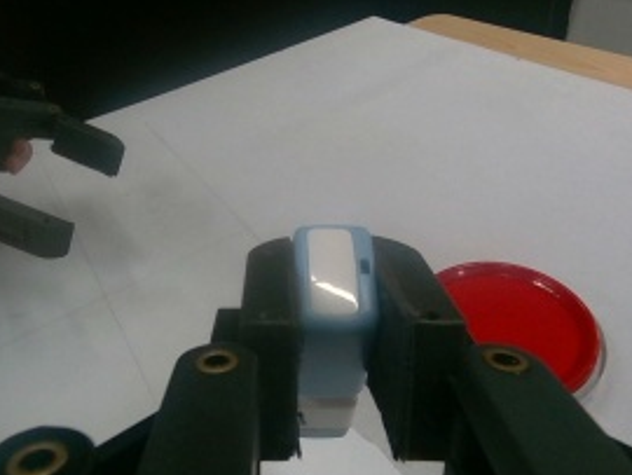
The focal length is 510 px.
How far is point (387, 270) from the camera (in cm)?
9.0
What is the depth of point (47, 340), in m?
0.27
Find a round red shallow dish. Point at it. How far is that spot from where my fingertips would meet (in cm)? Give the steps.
Where the fingertips would meet: pixel (324, 291), depth ≈ 11.2 cm
Round red shallow dish: pixel (520, 310), depth ≈ 21.7 cm
Forward = object depth - fingertip depth = 21.7 - 11.2 = 10.5 cm
Right of the fingertips ≈ 9.3 cm
Down from the fingertips ≈ 1.6 cm
Distance = √(forward² + right² + down²) = √(10.5² + 9.3² + 1.6²) = 14.1 cm
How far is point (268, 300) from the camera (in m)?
0.08
